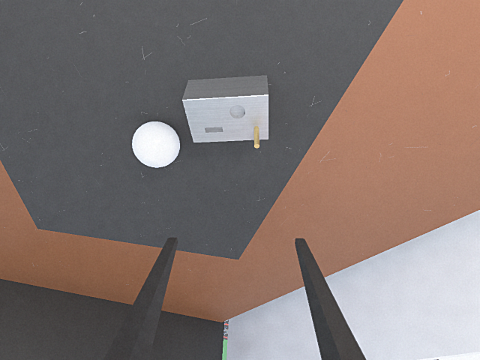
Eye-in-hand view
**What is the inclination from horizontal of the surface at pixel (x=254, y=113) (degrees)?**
0 degrees

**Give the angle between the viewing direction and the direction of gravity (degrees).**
48 degrees

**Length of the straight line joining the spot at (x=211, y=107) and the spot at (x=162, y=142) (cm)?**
8 cm

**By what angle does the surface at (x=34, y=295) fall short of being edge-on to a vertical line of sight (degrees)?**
0 degrees

